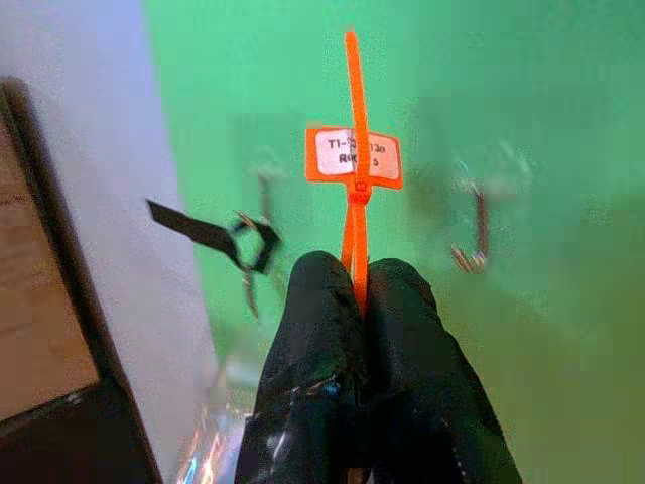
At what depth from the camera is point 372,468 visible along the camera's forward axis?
0.06 metres

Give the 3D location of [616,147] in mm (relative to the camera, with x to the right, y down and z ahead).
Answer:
(72, -22, 99)

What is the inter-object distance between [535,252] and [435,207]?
3.3 centimetres

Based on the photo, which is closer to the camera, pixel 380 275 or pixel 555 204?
pixel 380 275

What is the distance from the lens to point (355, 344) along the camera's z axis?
66mm

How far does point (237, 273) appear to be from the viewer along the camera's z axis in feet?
0.82

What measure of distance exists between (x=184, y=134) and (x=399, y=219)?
15.1 cm

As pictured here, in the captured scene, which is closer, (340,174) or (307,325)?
(307,325)

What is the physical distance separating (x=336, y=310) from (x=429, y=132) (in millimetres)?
81

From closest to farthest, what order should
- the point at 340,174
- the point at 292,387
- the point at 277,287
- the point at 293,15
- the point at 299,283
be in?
the point at 292,387 < the point at 299,283 < the point at 340,174 < the point at 293,15 < the point at 277,287

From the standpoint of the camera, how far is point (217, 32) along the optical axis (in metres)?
0.19

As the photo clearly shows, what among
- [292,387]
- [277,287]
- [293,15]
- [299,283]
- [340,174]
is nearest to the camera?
[292,387]

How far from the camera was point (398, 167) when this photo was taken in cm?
10.4

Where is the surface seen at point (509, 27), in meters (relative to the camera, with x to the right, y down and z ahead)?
(0.048, -0.054, 0.104)

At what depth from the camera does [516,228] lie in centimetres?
12.2

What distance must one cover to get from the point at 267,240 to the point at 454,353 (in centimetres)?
15.7

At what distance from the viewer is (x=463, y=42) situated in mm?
113

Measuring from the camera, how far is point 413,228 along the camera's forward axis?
0.473ft

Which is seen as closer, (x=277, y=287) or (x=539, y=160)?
(x=539, y=160)

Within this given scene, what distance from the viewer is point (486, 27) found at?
0.354 ft

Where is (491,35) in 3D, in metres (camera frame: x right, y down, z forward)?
(0.045, -0.053, 0.108)

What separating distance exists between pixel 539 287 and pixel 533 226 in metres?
0.02
